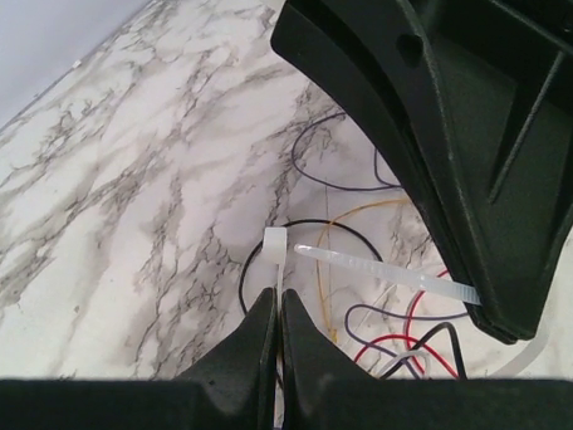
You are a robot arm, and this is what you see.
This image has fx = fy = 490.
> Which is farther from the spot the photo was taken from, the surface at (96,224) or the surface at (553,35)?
surface at (96,224)
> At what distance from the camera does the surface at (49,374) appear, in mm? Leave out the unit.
345
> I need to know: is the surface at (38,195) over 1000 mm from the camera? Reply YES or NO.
NO.
